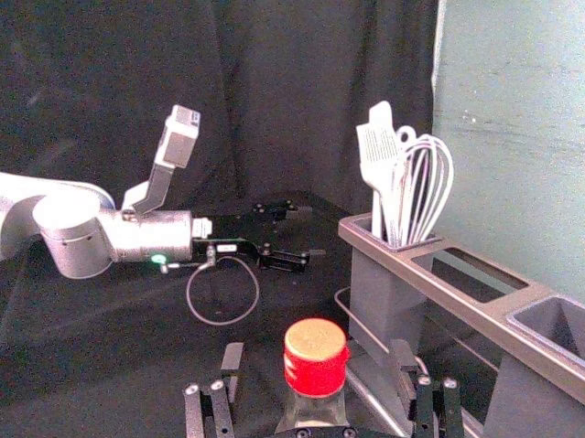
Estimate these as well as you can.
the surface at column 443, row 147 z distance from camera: 25.6 centimeters
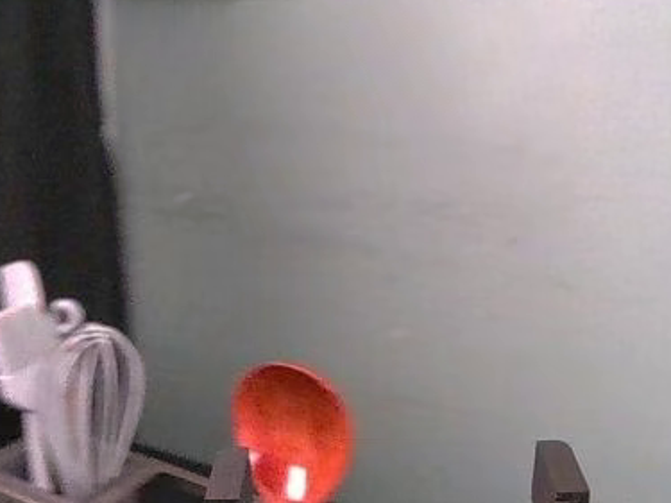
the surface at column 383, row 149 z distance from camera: 83.6 centimeters
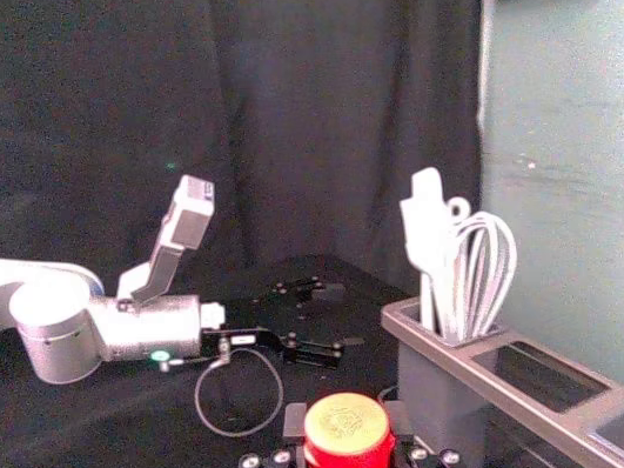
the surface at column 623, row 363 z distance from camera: 75.8 centimeters
